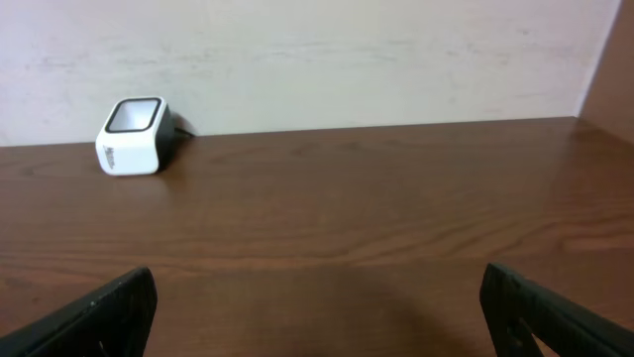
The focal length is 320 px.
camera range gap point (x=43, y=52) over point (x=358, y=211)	121 millimeters.
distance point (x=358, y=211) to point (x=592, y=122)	507 millimeters.
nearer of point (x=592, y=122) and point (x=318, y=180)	Point (x=318, y=180).
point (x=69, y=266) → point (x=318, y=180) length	296 millimeters.
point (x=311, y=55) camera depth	527 millimeters.
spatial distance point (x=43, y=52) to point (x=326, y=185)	500 millimeters.
